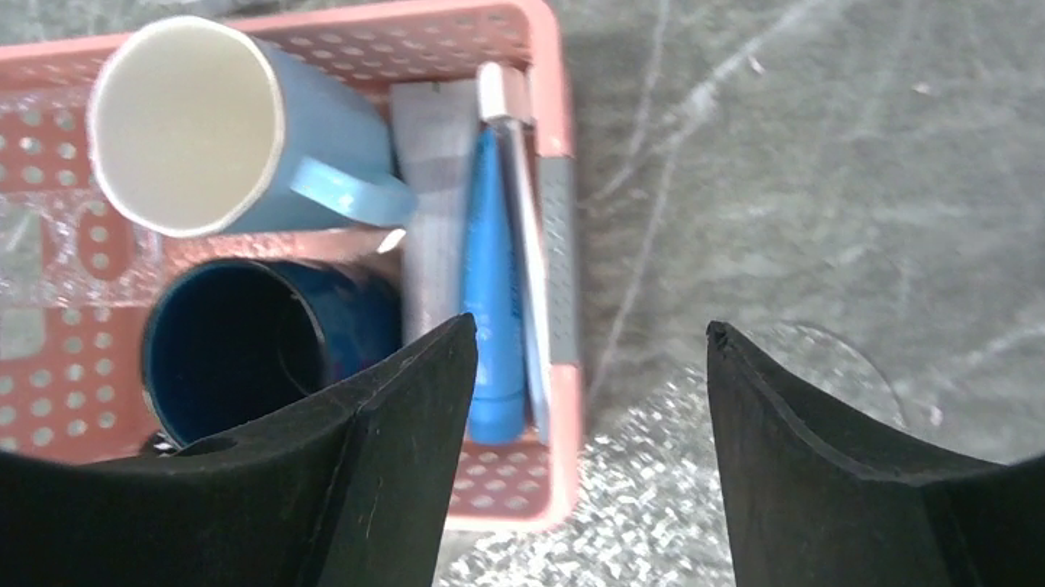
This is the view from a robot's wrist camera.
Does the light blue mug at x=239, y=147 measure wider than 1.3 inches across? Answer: Yep
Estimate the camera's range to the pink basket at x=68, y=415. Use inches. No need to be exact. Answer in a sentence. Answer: Looking through the camera, the pink basket at x=68, y=415 is about 13 inches away.
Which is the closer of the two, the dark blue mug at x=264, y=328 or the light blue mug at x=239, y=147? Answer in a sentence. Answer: Between the dark blue mug at x=264, y=328 and the light blue mug at x=239, y=147, the one more in the foreground is the light blue mug.
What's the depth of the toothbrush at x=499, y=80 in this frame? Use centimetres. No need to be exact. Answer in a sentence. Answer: Measured from the camera, the toothbrush at x=499, y=80 is 28 centimetres away.
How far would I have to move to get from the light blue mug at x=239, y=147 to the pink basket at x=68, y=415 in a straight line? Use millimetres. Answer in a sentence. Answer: As the crow flies, the light blue mug at x=239, y=147 to the pink basket at x=68, y=415 is 191 millimetres.
